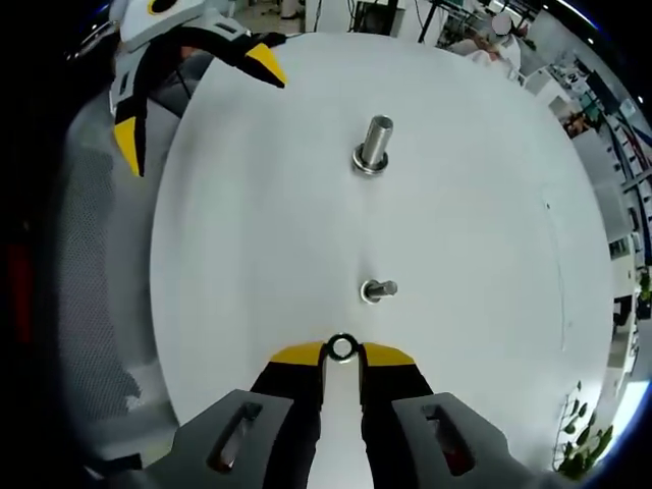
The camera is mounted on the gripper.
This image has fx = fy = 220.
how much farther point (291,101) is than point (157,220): 4.6 cm
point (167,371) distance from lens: 15.0 cm
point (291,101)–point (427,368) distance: 34.5 cm
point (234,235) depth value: 18.7 cm
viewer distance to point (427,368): 17.0 cm
